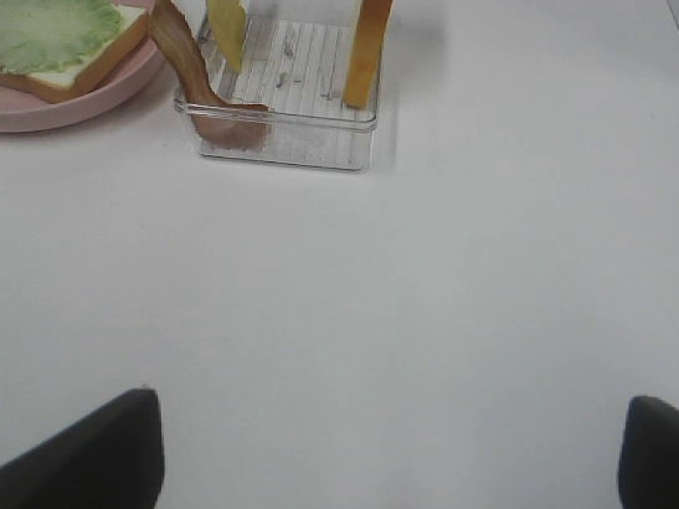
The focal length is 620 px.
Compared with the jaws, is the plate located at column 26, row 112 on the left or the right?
Left.
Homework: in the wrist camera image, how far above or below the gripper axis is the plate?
Up by 2.6 cm.
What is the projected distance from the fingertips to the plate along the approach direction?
32.5 cm.
